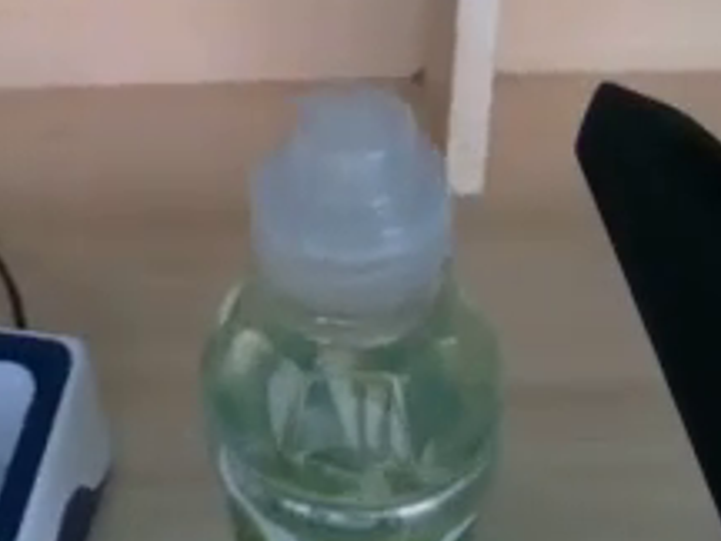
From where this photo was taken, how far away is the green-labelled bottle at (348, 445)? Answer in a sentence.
The camera sees the green-labelled bottle at (348, 445) at a depth of 23.6 cm.
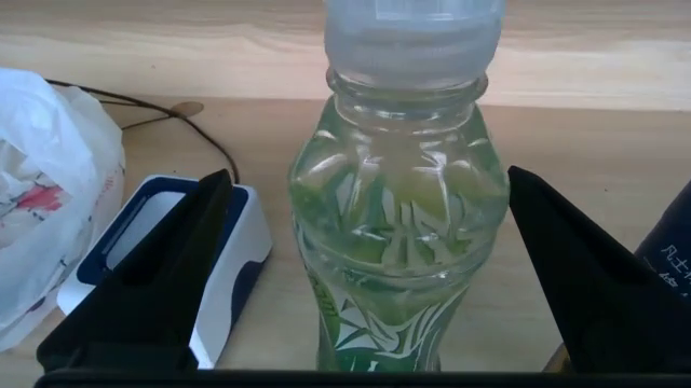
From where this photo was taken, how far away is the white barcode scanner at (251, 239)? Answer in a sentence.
The camera sees the white barcode scanner at (251, 239) at a depth of 25.2 cm.
